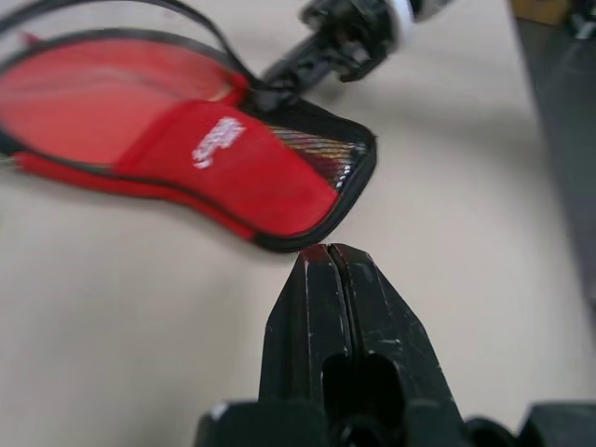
How much is the distance from the surface at (384, 178) to the surface at (358, 334), in cm? Roughly is fine. Digits only.

19

Going by depth from the camera, is the surface at (548, 155) the nearer one relative to the surface at (358, 334)? True or false?

false

Quick sanity check: the surface at (343, 179) more than 10 centimeters out from the camera? True or false?

true

distance camera the surface at (583, 291)
I need it in cm. Roughly is fine. Digits only.

20

Tell me the distance from the viewpoint to the surface at (384, 178). I need it in cm. Roughly is fine. Digits only.

24

how far the surface at (548, 155) from the surface at (555, 387)
I need it in cm. Roughly is fine. Digits only.

19

Is it the case that the surface at (294, 100) lies farther from the camera than the surface at (555, 387)? True or false?

true

From the surface at (294, 100), how far is the surface at (583, 291), in cm? Roughly is fine. Digits only.

21

